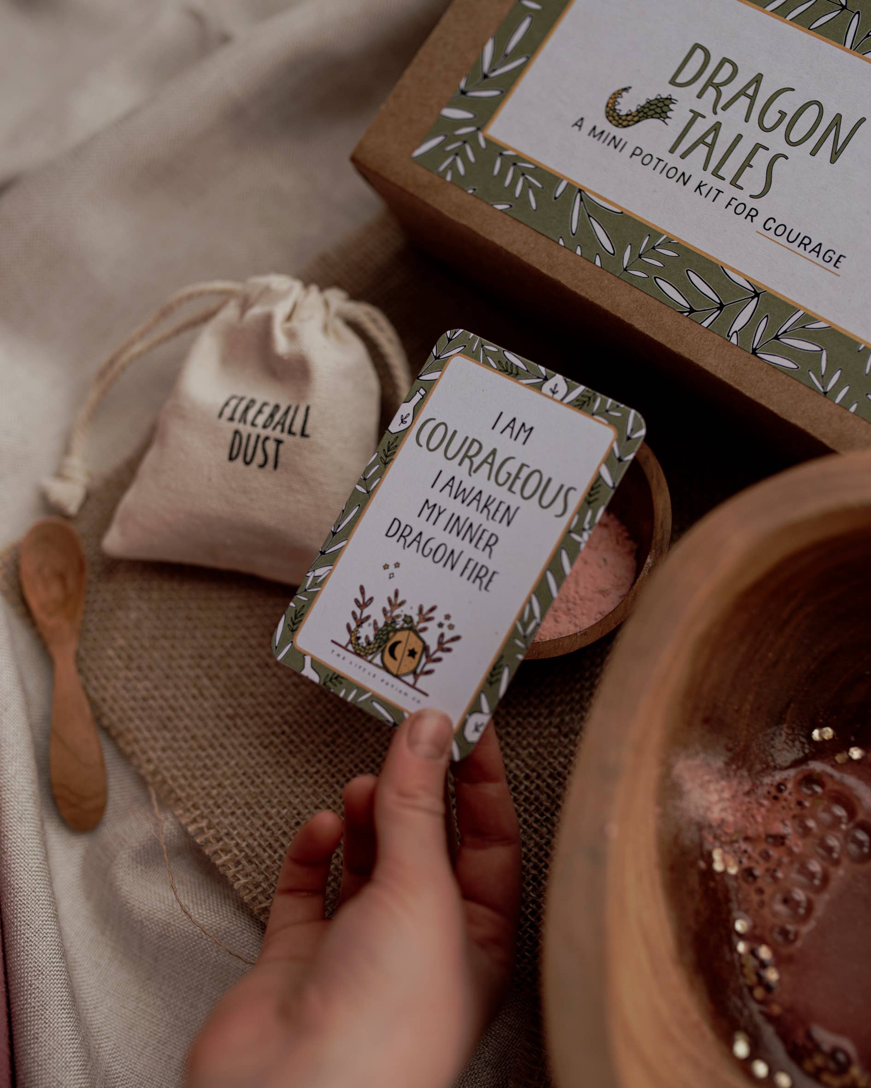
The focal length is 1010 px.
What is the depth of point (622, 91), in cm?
25.5
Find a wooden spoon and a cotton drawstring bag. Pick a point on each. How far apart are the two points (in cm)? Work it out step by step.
Wooden spoon: at (60, 638), depth ≈ 30.6 cm
Cotton drawstring bag: at (246, 429), depth ≈ 28.9 cm
Offset across the image ≈ 8.5 cm
Depth offset = 30.6 - 28.9 = 1.7 cm
Distance = √(offset across the image² + depth offset²) = √(8.5² + 1.7²) = 8.7 cm
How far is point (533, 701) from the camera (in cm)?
28.1
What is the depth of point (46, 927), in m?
0.28
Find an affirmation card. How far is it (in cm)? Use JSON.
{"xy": [456, 535], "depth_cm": 22.6}
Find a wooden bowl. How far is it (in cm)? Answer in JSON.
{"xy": [643, 529], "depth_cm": 26.8}
